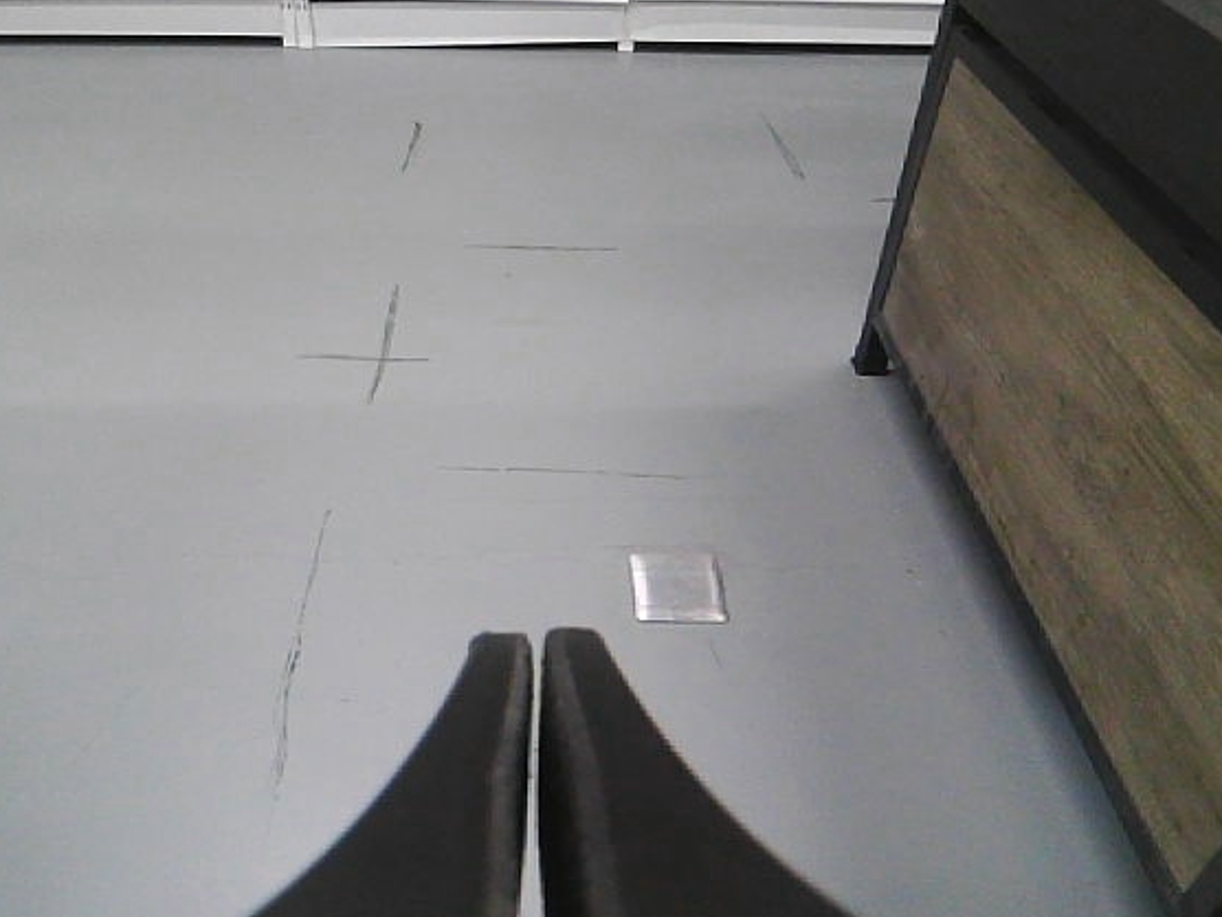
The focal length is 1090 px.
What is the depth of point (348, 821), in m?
1.140
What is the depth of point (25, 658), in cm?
130.8
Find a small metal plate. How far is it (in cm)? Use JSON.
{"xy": [678, 588], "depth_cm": 141.3}
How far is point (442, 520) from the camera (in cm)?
151.2
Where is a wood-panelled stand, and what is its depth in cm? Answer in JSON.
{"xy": [1064, 412], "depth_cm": 116.4}
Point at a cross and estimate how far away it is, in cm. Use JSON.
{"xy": [381, 357], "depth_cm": 183.7}
